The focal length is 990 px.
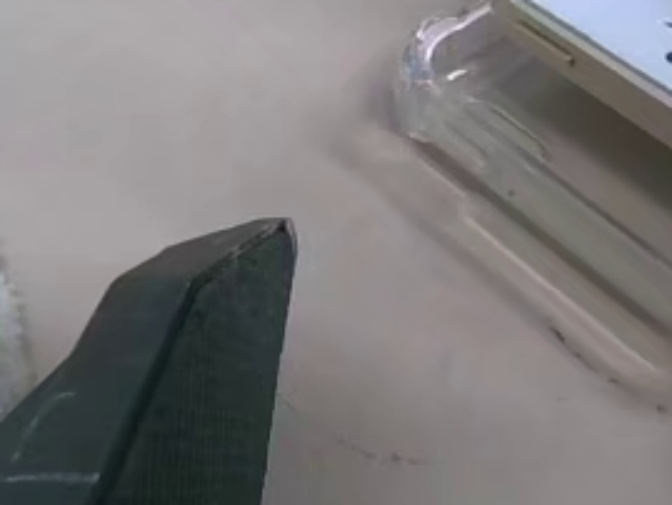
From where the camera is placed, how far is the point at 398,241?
0.112m

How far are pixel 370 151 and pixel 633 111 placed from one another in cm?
3.2

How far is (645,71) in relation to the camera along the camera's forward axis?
10.3cm

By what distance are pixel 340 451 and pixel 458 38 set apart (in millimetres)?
61

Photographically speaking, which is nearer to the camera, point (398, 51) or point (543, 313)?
point (543, 313)

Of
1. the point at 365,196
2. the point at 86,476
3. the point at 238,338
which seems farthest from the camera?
the point at 365,196

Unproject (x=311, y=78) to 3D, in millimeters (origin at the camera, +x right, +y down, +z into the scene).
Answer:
(-3, -23, 130)

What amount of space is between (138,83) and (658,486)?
8.1 centimetres

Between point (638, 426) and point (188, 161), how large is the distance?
61 mm

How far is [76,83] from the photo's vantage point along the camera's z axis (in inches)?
5.20

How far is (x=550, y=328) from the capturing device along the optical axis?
0.338 feet

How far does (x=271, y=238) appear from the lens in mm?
102

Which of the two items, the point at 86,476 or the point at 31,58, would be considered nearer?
the point at 86,476

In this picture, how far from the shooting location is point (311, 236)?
11.4 centimetres

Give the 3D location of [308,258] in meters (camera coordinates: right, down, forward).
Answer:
(-0.003, 0.001, 0.112)

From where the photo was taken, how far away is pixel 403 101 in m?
0.126

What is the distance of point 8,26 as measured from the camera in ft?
0.462
